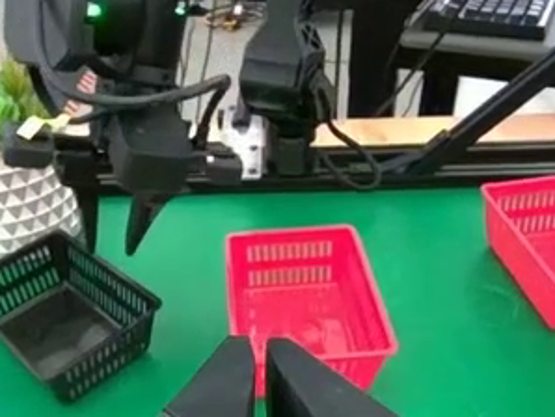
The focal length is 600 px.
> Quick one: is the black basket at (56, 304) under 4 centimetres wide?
no
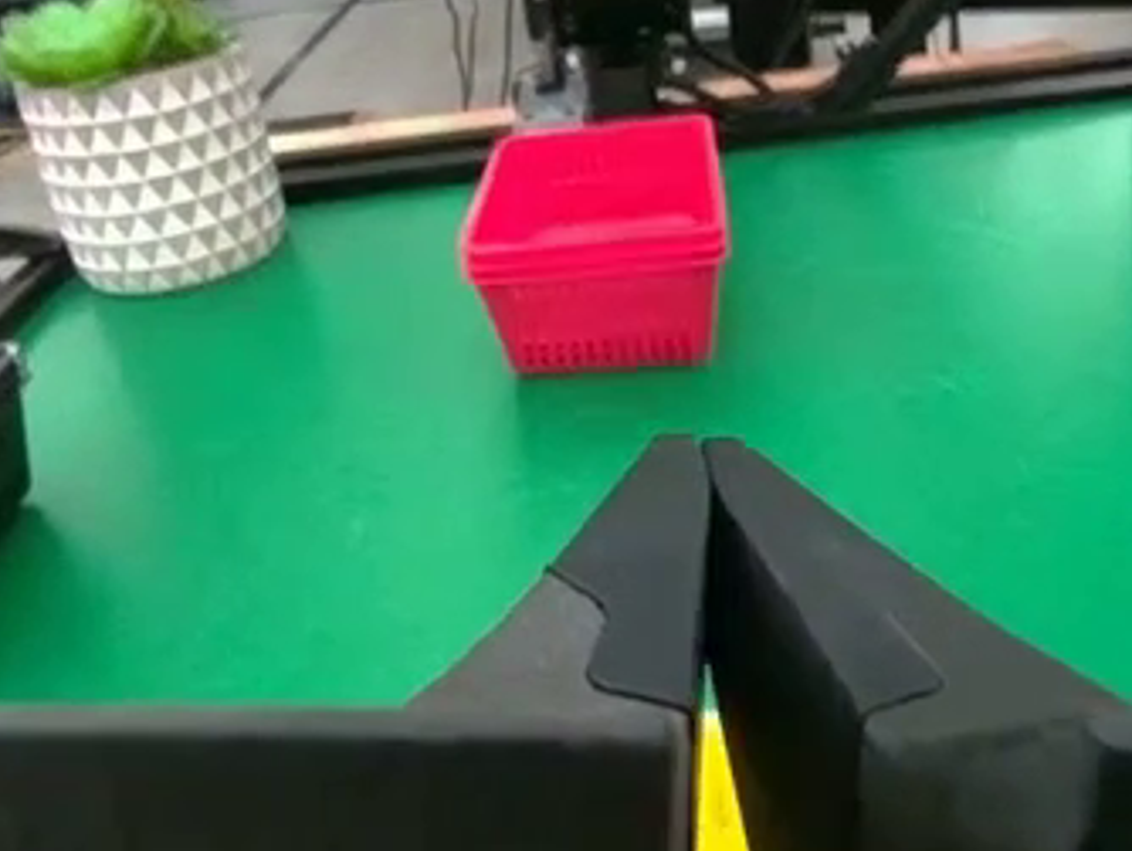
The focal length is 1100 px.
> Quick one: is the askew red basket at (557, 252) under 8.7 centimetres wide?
no
